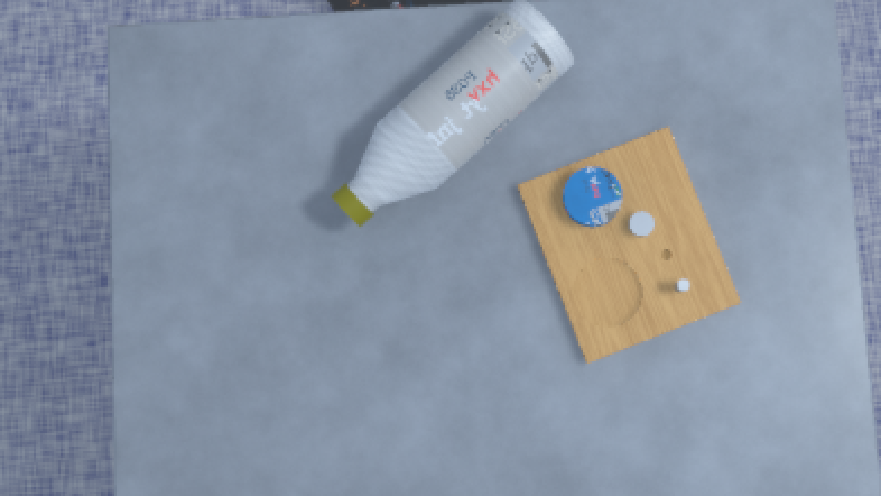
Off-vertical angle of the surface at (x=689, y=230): 90 deg
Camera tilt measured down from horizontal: 82 deg
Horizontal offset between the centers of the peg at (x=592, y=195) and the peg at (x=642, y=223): 1.6 inches
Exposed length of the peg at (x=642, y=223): 0.4 inches
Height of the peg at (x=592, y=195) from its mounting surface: 0.5 inches
